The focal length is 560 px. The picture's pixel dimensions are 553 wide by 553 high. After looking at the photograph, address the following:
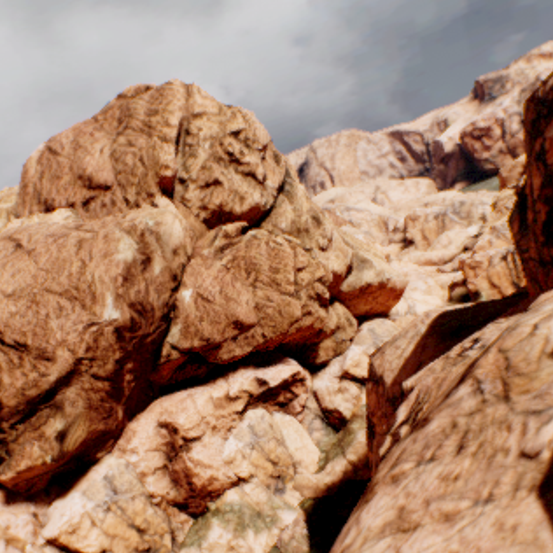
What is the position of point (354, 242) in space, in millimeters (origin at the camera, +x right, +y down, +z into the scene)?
(7548, -3049, 57001)

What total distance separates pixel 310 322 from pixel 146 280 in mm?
14668

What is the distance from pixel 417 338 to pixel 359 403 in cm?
2145

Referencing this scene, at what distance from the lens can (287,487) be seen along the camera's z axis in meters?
41.9

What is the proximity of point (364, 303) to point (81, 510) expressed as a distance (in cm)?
2997

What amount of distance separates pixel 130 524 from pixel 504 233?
46.5m

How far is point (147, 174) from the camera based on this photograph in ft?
145

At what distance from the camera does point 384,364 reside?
2662 centimetres

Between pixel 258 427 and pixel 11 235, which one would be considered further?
pixel 258 427

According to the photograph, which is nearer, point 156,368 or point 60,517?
point 60,517

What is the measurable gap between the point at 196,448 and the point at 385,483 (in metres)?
30.7

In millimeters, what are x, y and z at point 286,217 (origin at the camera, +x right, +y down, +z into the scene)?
(675, -4659, 48450)

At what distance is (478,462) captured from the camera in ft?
27.7

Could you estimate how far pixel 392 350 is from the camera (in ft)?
88.1

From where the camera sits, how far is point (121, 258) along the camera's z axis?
117ft

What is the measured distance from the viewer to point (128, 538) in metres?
34.3

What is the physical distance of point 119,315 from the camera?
34.5 metres

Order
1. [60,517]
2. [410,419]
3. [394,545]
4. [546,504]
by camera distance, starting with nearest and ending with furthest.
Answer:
[546,504]
[394,545]
[410,419]
[60,517]

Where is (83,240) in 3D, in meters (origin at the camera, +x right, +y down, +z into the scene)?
(-12.42, -2.15, 35.77)

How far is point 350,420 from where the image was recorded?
44929 millimetres

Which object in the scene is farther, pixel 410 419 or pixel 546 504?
pixel 410 419

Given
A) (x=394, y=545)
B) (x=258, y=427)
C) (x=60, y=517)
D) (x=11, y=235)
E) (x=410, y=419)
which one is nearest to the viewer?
(x=394, y=545)

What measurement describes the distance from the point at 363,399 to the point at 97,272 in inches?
939
